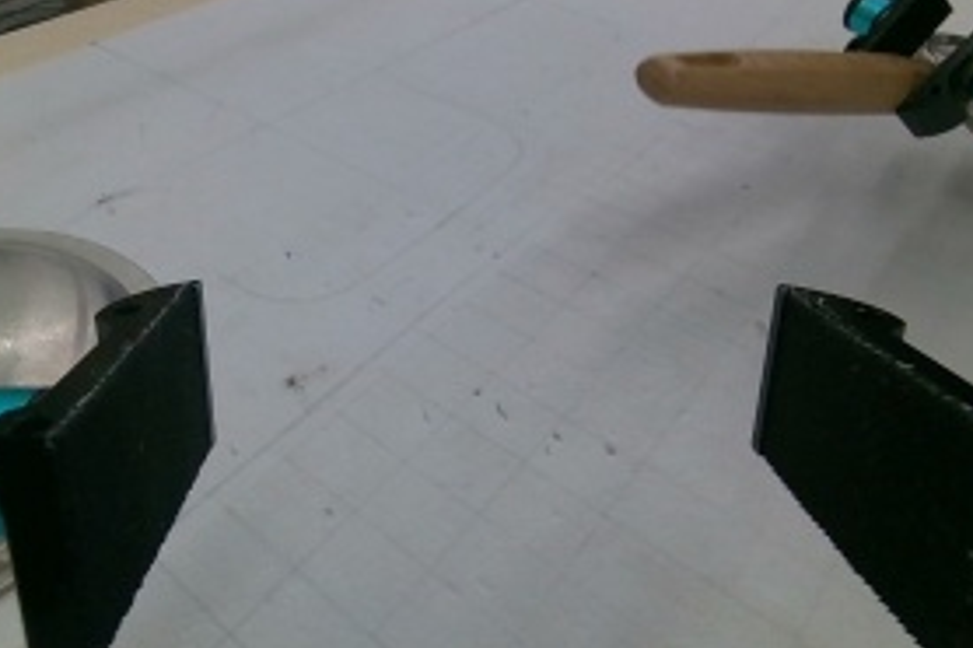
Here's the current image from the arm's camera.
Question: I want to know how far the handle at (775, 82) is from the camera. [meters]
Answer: 0.23

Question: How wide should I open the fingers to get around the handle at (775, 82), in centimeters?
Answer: 2

